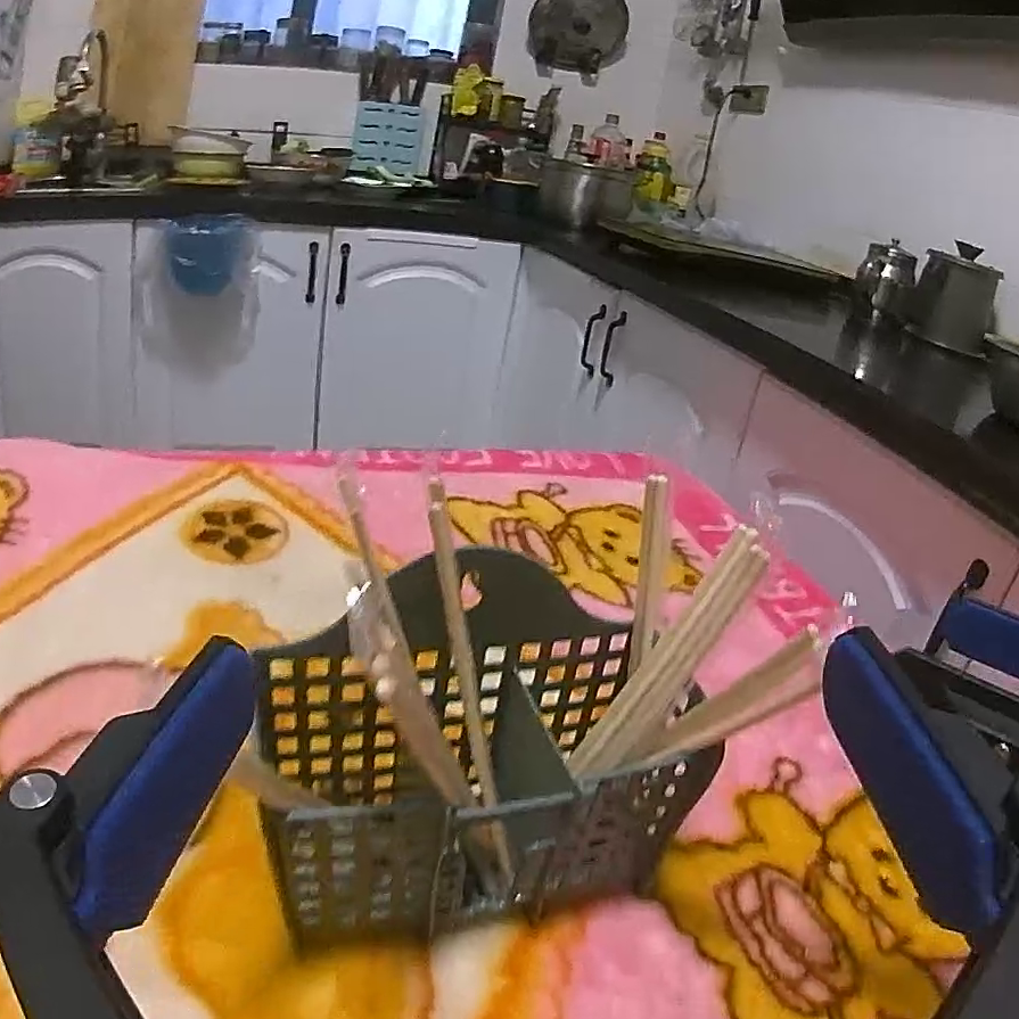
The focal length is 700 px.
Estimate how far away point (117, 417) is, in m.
1.32
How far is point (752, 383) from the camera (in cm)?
79.6
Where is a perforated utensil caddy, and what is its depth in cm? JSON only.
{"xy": [380, 864], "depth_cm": 22.1}
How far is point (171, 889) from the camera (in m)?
0.24
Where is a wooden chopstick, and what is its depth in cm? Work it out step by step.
Position in the image: (652, 556)
Edge pixels: (642, 664), (661, 474)
Apparent size = sqrt((661 - 642)^2 + (664 - 474)^2) = 191 px
Actual size: about 8.4 cm
Depth = focal length * actual size / apparent size = 700 * 8.4 / 191 = 30.8 cm
